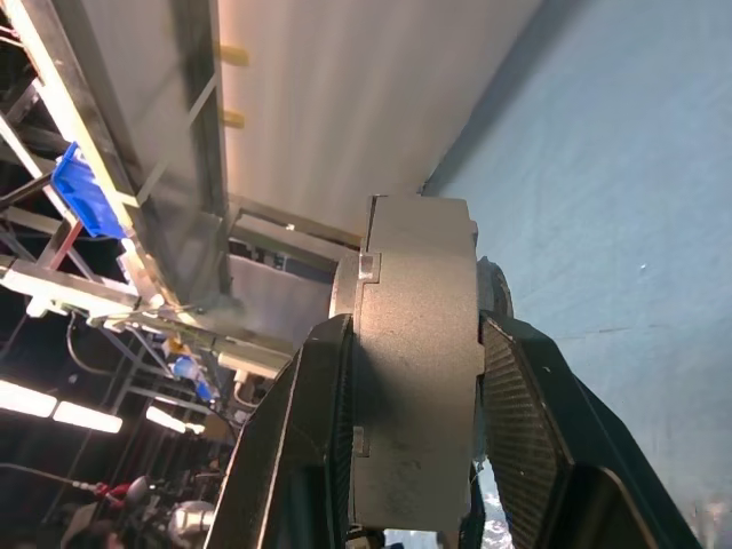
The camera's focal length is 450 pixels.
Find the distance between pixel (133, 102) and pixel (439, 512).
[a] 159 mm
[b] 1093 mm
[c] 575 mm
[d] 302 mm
[c]

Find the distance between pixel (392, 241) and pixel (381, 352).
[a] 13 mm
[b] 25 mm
[b]

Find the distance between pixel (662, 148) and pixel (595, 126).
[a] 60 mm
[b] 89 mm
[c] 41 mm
[b]

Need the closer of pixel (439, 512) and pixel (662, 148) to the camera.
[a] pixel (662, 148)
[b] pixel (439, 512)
[b]

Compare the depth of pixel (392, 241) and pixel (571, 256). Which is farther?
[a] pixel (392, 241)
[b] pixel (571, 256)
[b]

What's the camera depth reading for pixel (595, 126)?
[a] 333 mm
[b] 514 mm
[a]

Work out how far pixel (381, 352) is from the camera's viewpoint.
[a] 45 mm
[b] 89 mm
[b]

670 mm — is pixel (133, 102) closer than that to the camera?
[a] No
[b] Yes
[b]

